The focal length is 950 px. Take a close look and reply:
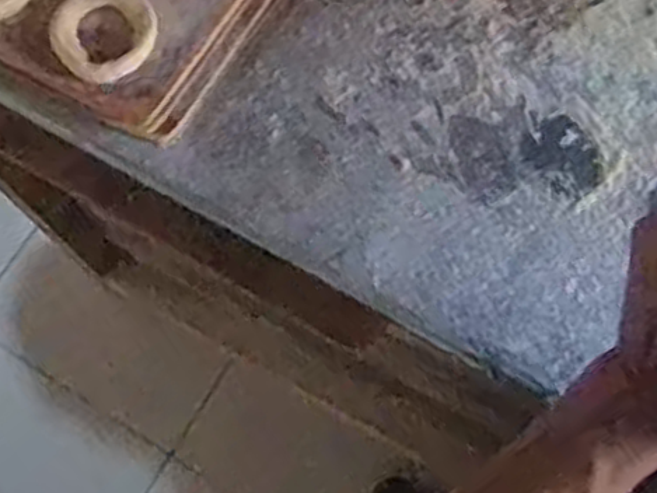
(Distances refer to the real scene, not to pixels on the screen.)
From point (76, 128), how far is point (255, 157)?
132 millimetres

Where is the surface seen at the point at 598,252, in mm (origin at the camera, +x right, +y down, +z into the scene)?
(162, 3, 562)

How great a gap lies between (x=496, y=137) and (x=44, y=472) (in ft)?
3.887

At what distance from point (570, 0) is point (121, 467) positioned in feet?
3.756

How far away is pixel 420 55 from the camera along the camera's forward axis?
61.5 cm

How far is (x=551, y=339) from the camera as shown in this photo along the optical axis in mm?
546

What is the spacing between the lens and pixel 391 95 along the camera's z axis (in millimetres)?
606

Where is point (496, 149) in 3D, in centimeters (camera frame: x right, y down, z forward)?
(10.6, -6.2, 58.7)

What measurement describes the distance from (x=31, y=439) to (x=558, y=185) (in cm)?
121.4

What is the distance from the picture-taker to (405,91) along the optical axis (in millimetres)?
608

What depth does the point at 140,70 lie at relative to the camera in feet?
1.921

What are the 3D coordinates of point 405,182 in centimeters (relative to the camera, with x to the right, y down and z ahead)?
(4.8, -4.0, 58.2)

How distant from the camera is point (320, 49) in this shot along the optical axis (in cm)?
62.2

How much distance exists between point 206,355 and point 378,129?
0.944 m

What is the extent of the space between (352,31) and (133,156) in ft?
0.537

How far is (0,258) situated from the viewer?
166.5 cm

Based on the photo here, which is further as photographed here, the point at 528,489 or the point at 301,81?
the point at 301,81

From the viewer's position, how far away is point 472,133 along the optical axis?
0.593m

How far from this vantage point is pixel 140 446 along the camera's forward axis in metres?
1.525

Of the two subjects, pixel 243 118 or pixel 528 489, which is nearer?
pixel 528 489
